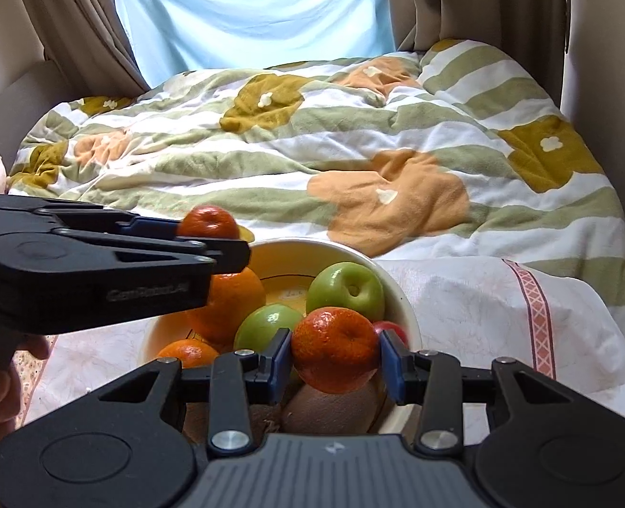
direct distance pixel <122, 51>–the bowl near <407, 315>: 166.4 centimetres
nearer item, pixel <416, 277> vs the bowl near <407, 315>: the bowl near <407, 315>
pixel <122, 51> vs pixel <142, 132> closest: pixel <142, 132>
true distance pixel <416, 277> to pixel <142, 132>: 101.3 centimetres
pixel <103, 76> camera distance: 128.3 centimetres
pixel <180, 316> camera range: 27.0 centimetres
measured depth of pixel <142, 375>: 8.2 centimetres
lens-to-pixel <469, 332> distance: 23.8 centimetres
